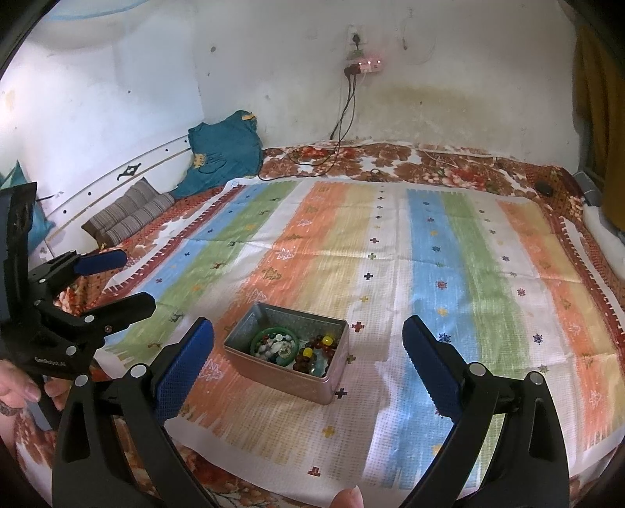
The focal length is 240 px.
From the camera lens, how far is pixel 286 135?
1.149 meters

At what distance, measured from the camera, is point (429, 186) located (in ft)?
2.477

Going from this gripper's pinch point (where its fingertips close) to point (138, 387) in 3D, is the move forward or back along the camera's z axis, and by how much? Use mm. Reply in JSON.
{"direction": "back", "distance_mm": 74}

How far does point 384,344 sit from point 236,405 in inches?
8.84

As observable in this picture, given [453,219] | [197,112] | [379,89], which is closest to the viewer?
[453,219]

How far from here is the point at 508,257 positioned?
0.427m

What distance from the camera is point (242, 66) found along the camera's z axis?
37.71 inches

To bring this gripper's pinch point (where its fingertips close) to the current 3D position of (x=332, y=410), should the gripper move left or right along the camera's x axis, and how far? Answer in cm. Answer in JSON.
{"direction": "right", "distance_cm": 2.4}

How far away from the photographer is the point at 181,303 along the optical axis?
1.413 feet

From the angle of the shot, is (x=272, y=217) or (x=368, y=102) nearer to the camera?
(x=272, y=217)

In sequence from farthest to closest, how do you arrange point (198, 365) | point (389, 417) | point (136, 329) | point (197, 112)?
1. point (197, 112)
2. point (136, 329)
3. point (389, 417)
4. point (198, 365)

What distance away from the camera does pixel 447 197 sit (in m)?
0.682

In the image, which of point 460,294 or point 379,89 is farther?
point 379,89

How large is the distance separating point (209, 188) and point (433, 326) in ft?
3.261

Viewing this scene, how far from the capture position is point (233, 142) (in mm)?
1096

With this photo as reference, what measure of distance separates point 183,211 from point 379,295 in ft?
2.571

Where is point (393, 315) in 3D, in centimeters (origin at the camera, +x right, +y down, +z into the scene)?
(13.0, 9.7, 36.3)

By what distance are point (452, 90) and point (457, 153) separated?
0.973ft

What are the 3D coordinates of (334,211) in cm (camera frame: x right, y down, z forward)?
(6.2, -12.2, 66.3)

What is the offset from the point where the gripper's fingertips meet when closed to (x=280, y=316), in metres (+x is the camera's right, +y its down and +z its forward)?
(-0.047, 0.051, 0.210)

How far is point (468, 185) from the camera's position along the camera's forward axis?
734 millimetres

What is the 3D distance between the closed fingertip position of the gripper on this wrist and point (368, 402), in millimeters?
201

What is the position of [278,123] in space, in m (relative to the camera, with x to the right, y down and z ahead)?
(-0.177, -0.695, 1.118)

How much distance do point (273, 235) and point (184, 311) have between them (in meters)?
0.288

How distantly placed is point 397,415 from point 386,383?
0.047 metres

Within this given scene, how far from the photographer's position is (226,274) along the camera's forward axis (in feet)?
1.621

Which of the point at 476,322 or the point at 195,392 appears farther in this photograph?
the point at 476,322
